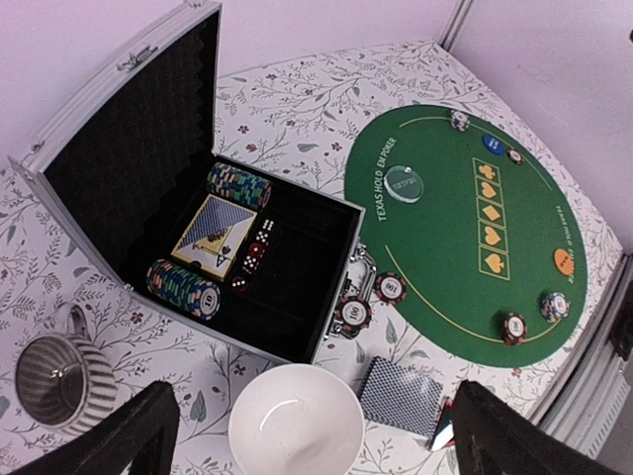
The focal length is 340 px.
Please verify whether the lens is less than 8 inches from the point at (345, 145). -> No.
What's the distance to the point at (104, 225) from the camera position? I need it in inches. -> 9.6 inches.
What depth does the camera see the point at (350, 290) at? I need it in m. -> 0.387 meters.
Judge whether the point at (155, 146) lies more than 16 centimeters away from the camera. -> Yes.
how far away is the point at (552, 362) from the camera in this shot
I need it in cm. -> 38.2 centimeters.
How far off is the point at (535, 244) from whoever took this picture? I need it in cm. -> 47.4 centimeters.
